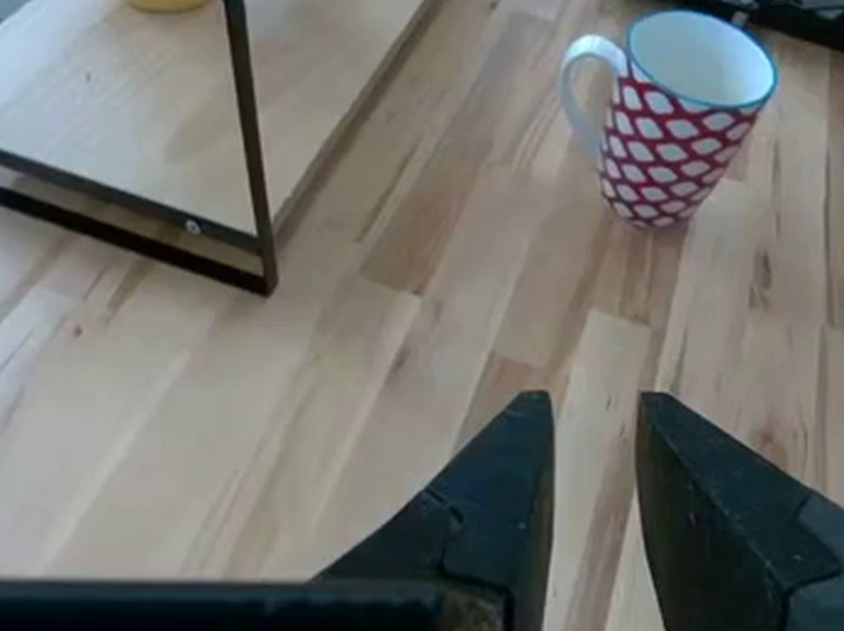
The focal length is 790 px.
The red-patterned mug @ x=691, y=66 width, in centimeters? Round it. 11 cm
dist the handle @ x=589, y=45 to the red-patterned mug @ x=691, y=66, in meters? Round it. 0.06 m
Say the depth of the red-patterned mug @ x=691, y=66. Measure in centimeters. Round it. 45 cm
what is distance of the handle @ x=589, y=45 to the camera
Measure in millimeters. 439 mm
